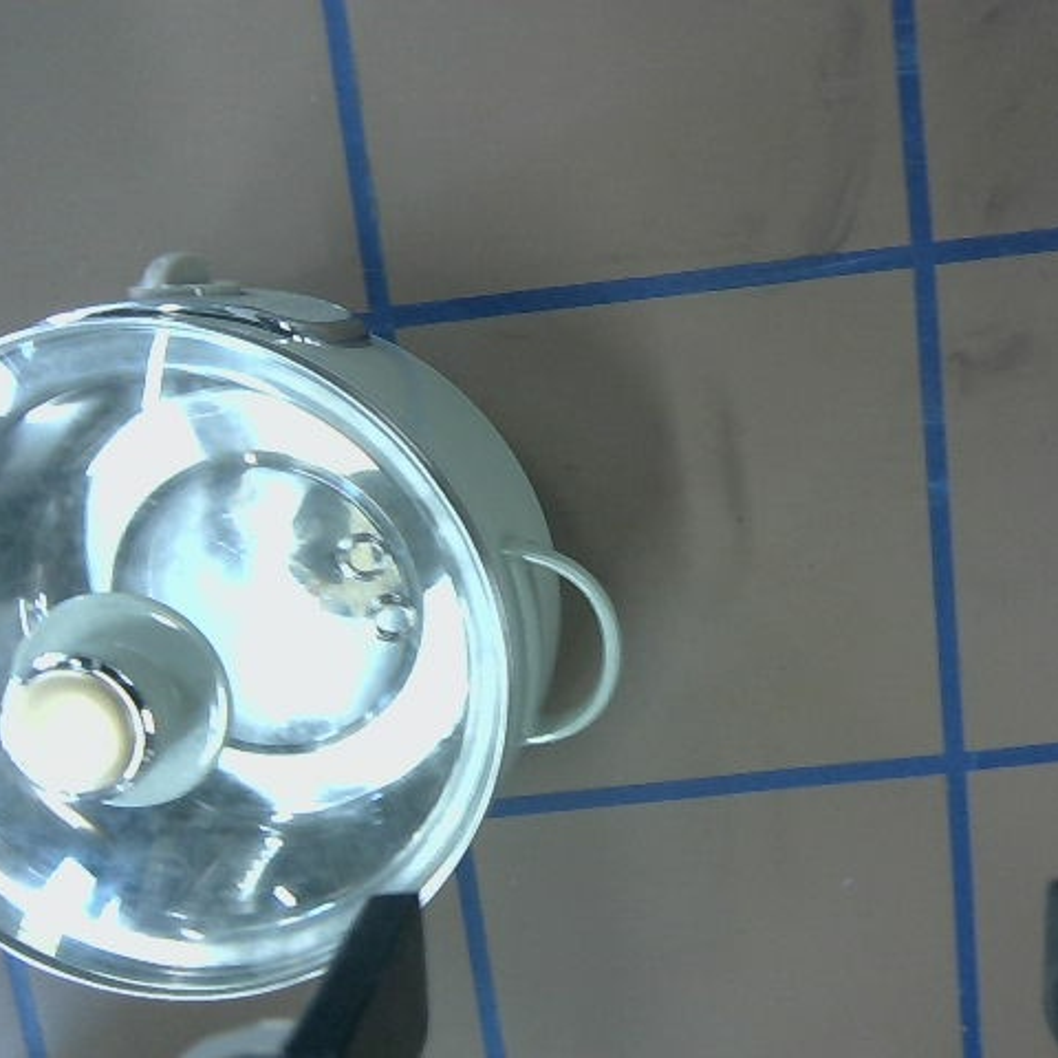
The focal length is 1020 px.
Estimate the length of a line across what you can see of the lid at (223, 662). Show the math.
True size: about 23.1 cm
Edge pixels: (223, 329), (223, 995)
Apparent size = 995 - 329 = 666 px
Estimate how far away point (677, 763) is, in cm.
49.1
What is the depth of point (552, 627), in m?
0.408
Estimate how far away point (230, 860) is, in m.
0.372
